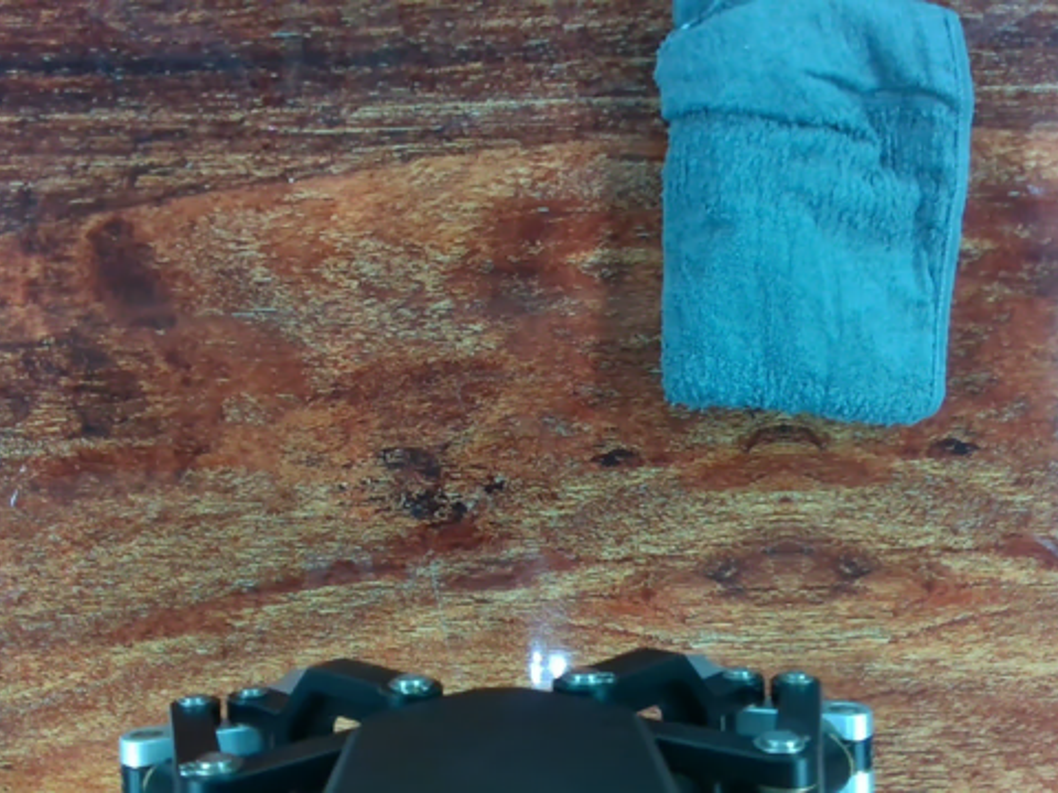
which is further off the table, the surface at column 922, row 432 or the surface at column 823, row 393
The surface at column 823, row 393

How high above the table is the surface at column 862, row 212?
3.8 centimetres

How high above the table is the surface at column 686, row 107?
4.2 centimetres

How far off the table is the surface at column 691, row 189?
3.4 centimetres

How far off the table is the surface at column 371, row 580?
0.0 centimetres

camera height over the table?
44.7 centimetres

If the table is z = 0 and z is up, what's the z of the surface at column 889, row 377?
3.3 centimetres

